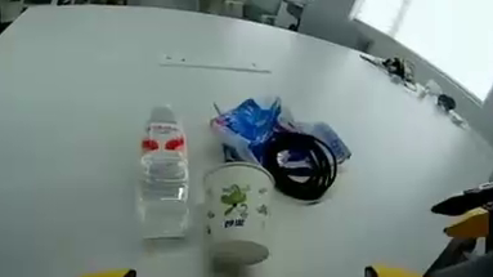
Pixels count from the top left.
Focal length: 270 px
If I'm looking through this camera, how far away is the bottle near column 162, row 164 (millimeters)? 247 millimeters
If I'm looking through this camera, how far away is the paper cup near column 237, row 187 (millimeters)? 245 millimeters
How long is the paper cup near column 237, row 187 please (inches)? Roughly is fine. 4 inches
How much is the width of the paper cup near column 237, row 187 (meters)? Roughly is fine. 0.06 meters
